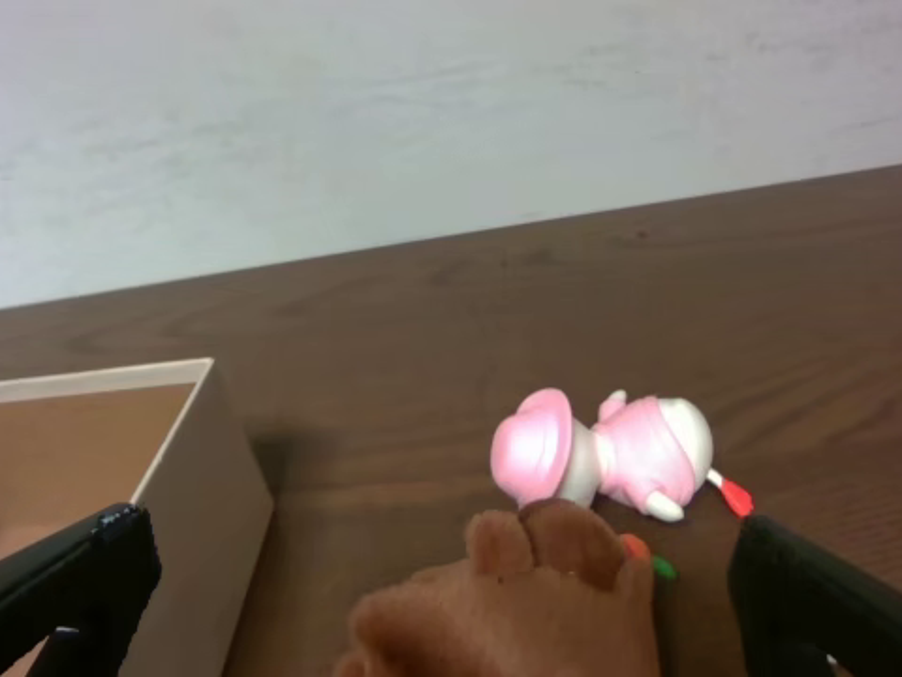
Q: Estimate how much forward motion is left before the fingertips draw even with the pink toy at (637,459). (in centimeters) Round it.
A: I'd say 17 cm.
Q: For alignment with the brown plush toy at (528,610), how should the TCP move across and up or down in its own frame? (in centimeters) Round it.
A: It's 3 cm to the right and 8 cm down.
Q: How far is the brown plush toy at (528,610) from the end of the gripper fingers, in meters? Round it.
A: 0.10 m, roughly.
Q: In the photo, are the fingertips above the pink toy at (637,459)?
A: No.
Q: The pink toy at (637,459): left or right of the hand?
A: Confirmed: right.
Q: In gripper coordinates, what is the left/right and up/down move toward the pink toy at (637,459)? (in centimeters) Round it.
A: To line the gripper up with the pink toy at (637,459) in its own frame, it should move 10 cm to the right and 10 cm down.
